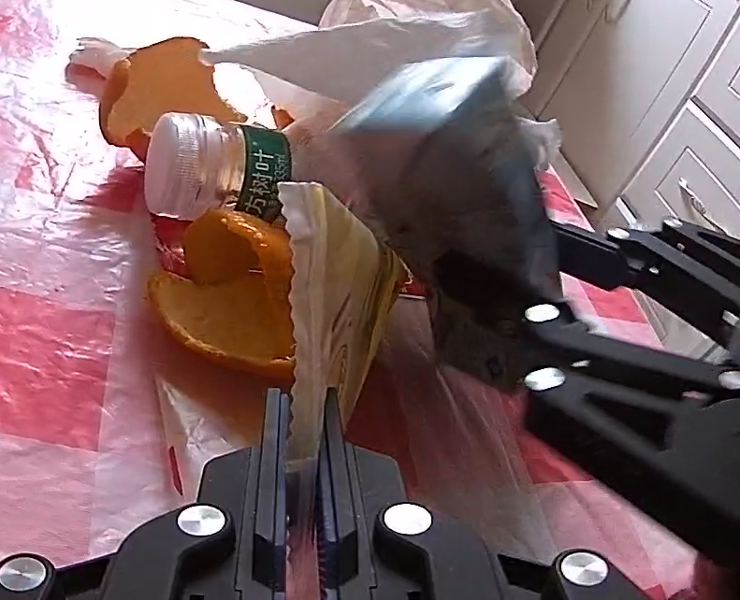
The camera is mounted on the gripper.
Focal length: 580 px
Find the depth of the surface at [6, 359]. Give it in millimetres.
~153 mm

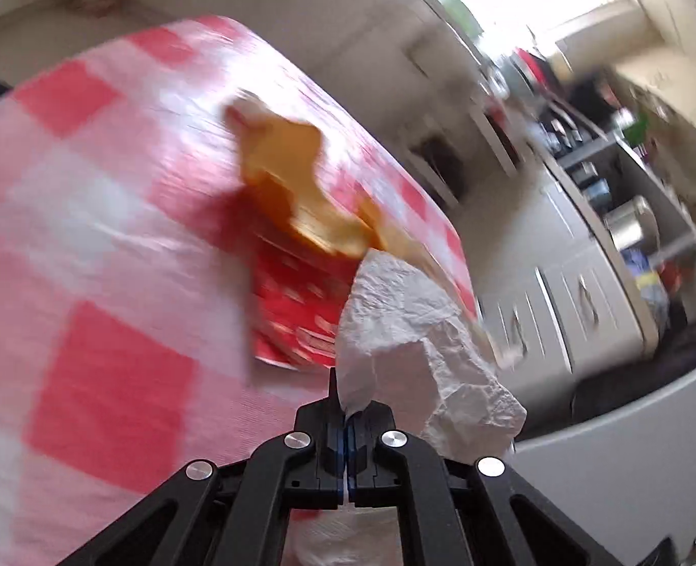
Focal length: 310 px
Find the depth of the surface at [164, 294]. Give it in millimetres.
~105 mm

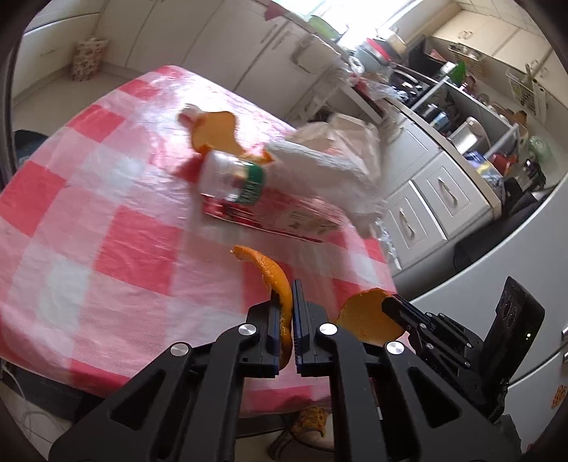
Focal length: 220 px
Find the depth of the surface at [427, 110]. Give it in millimetres.
~972 mm

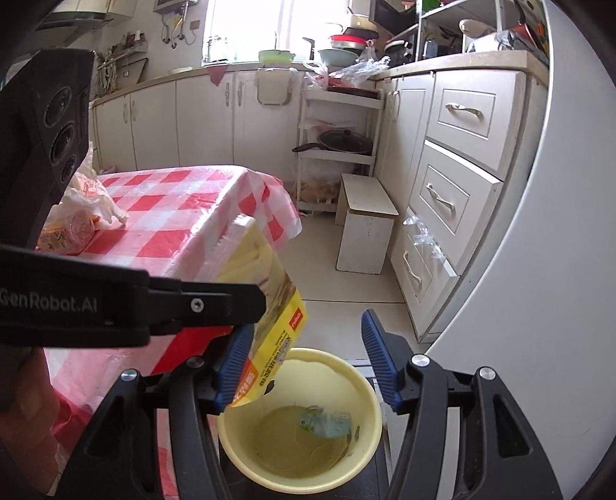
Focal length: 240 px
Find the depth of the surface at [474, 263]. Give it in millimetres.
~404 mm

